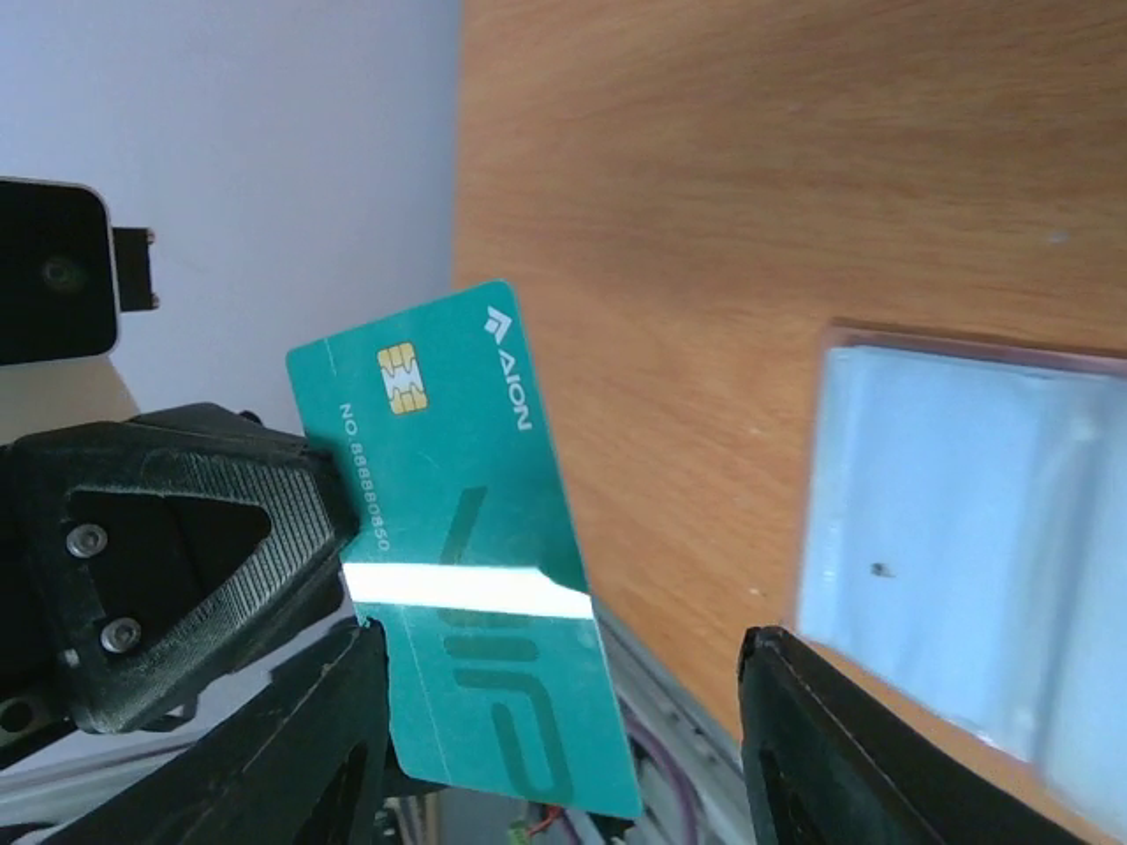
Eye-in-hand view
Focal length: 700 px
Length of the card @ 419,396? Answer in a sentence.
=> At its longest, the card @ 419,396 measures roughly 0.087m.
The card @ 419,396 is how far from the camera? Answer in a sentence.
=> The distance between the lens and the card @ 419,396 is 0.113m.
